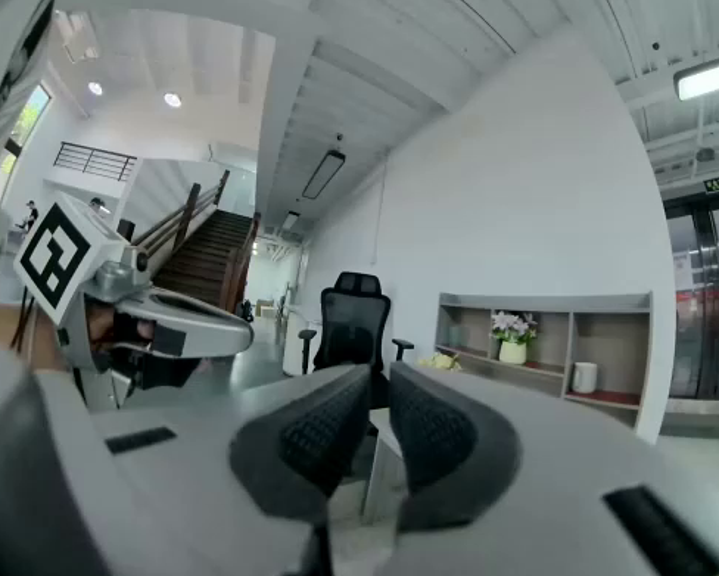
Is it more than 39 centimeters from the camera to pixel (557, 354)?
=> yes
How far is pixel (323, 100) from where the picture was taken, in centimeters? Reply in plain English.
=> From the lens, pixel (323, 100) is about 159.1 centimeters away.
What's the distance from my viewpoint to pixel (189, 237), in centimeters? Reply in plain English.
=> Pixel (189, 237) is at a depth of 386.3 centimeters.
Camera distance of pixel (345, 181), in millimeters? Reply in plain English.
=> The estimated depth of pixel (345, 181) from the camera is 3018 millimeters.
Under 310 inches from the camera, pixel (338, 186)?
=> yes
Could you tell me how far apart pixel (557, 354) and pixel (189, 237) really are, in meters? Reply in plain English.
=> The real-world distance between pixel (557, 354) and pixel (189, 237) is approximately 5.428 meters.
